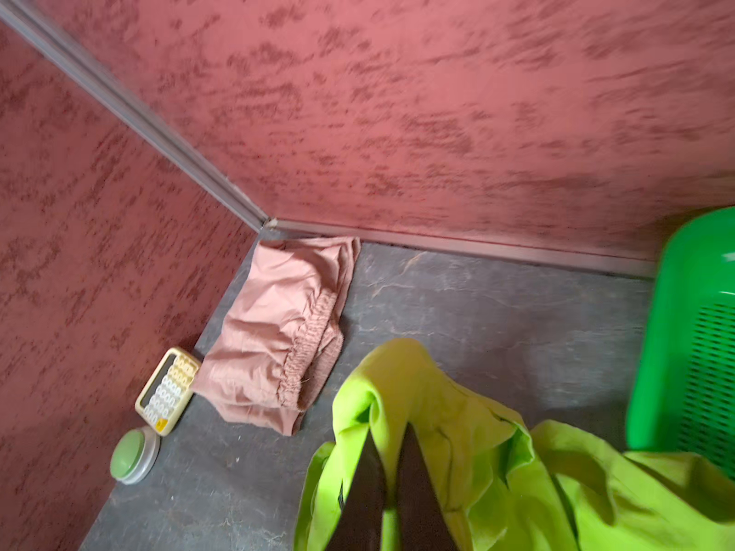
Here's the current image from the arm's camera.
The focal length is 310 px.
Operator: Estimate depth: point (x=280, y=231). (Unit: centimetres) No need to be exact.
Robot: Its depth is about 74 cm.
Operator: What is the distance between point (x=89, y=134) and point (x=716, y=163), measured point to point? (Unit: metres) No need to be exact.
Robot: The distance is about 0.83 m.
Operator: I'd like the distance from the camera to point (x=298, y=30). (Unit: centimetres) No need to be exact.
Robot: It's 30 cm away.
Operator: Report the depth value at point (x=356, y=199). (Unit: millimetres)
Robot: Roughly 543 mm.
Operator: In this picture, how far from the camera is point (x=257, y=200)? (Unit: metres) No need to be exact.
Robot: 0.75 m.
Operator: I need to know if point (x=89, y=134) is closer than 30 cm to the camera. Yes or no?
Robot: no
